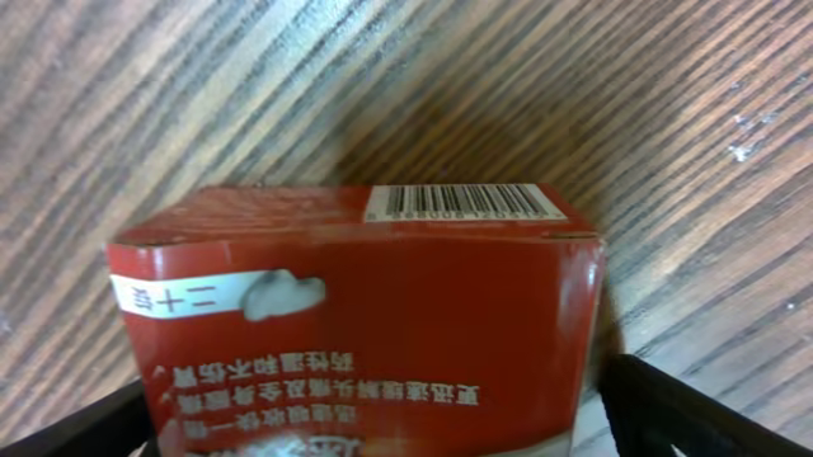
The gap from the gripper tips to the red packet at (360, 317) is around 4 cm.
